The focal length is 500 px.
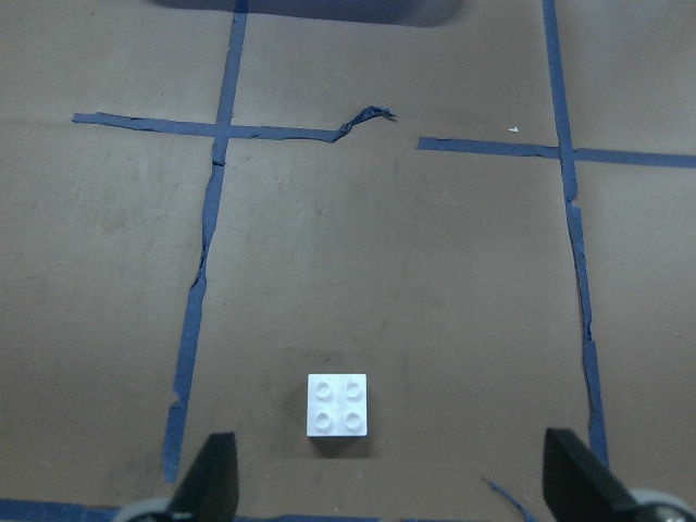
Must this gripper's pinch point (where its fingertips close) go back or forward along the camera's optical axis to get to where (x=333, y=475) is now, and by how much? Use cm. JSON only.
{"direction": "forward", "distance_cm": 11.4}

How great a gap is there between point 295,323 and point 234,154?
12.4cm

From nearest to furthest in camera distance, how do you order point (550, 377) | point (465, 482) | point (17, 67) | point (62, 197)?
point (465, 482) → point (550, 377) → point (62, 197) → point (17, 67)

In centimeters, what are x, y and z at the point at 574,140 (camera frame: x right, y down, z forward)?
(15.5, -8.2, 35.4)

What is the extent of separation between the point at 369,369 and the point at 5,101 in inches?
12.16

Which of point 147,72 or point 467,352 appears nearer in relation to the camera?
point 467,352

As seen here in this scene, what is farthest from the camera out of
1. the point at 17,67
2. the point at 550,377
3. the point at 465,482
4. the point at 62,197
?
the point at 17,67

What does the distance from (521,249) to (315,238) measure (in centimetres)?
13.3

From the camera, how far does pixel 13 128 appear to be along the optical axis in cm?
33.9

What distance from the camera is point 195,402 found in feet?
0.931

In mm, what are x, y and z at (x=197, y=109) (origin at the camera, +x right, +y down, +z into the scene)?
(-110, -103, 350)

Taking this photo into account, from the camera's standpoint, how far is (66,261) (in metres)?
0.309

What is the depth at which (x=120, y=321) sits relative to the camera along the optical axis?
298 mm

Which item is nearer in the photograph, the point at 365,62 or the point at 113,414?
the point at 113,414

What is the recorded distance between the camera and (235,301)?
1.001 feet

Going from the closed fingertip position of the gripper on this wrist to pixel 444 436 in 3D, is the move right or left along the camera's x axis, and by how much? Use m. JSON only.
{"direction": "right", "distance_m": 0.040}

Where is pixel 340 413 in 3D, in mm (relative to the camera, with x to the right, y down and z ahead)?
(-7, 82, 265)

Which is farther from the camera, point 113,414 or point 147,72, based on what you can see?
point 147,72

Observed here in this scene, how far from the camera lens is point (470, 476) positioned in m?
0.277

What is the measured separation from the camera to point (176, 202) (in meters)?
0.326

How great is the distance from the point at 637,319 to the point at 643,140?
0.436 ft

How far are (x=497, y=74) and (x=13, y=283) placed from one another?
35.3cm

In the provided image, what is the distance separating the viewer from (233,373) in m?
0.290

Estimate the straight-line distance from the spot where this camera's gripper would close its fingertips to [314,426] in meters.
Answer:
0.111

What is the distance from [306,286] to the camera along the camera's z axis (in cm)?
31.0

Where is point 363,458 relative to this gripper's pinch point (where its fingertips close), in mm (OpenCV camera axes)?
(-6, 51, 118)

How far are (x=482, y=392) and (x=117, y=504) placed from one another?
0.208m
